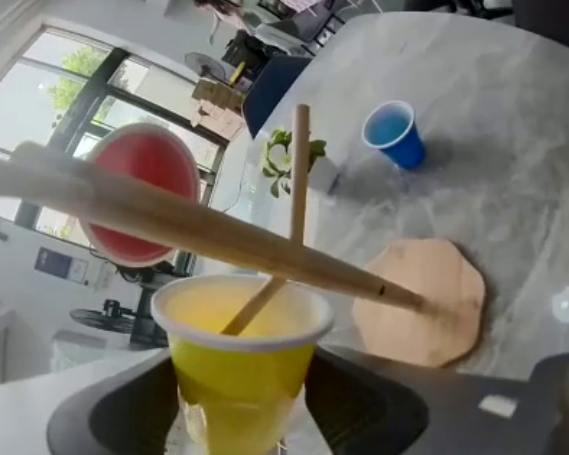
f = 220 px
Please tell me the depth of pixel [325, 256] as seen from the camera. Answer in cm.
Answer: 12.3 centimeters
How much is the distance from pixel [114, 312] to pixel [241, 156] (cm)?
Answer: 272.3 centimeters
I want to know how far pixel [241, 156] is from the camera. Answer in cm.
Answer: 325.4 centimeters
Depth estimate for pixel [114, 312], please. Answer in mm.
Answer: 1641 millimeters
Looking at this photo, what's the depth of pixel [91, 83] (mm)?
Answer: 2466 millimeters
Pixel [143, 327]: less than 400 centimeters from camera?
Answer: yes
